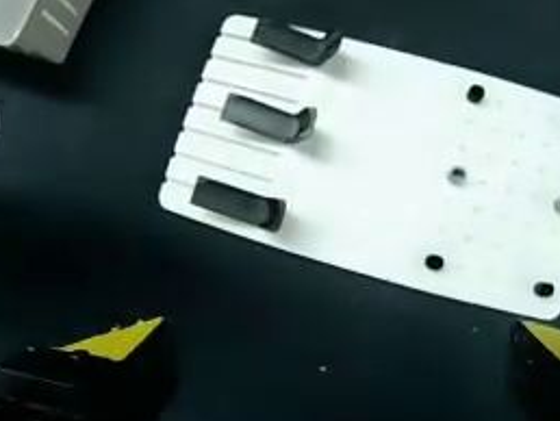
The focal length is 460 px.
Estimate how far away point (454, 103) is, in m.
0.318
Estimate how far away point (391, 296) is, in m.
0.301
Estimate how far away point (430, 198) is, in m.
0.305
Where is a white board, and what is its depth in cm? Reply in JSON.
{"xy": [413, 172], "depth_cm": 30.9}
